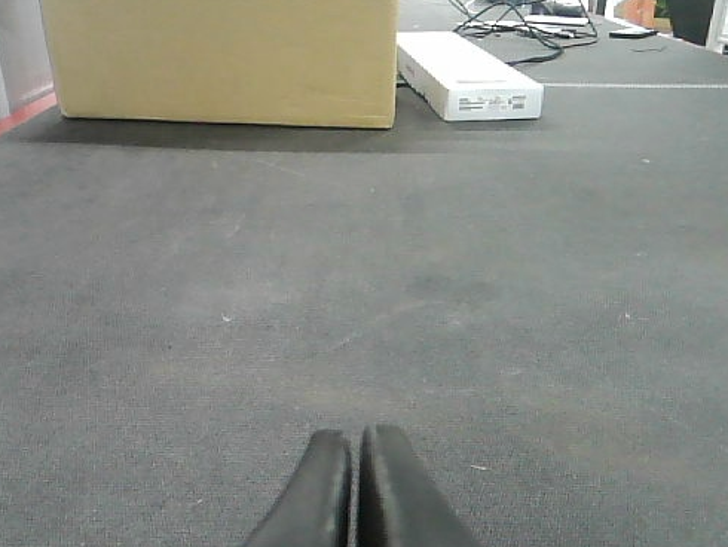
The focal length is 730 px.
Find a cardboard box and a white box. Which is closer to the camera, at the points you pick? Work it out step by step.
Cardboard box: at (176, 45), depth ≈ 94.8 cm
White box: at (462, 82), depth ≈ 105.3 cm
Depths: 94.8 < 105.3
Answer: cardboard box
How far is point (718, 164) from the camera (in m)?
0.857
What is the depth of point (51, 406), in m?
0.412
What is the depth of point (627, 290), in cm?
55.2
